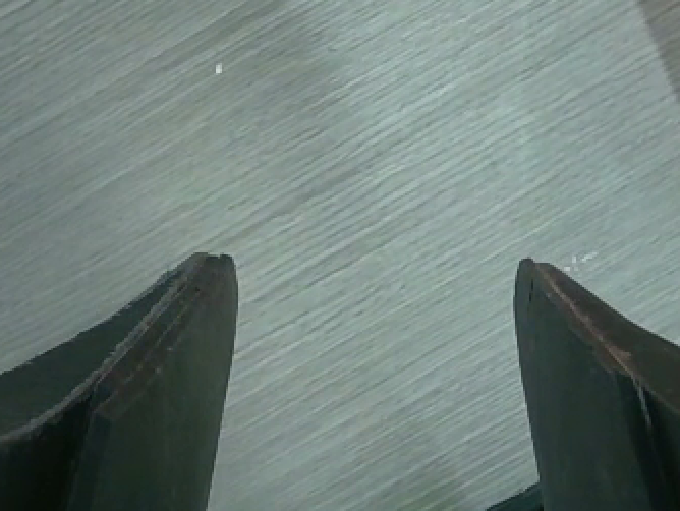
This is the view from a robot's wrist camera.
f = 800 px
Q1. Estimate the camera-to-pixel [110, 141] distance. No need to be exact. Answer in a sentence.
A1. The depth of pixel [110, 141] is 282 millimetres.

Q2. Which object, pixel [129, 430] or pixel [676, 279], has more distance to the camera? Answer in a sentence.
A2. Measured from the camera, the farther of pixel [129, 430] and pixel [676, 279] is pixel [676, 279].

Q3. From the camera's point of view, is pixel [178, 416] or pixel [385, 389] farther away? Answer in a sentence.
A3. Seen from the camera, of pixel [385, 389] and pixel [178, 416] the further one is pixel [385, 389].

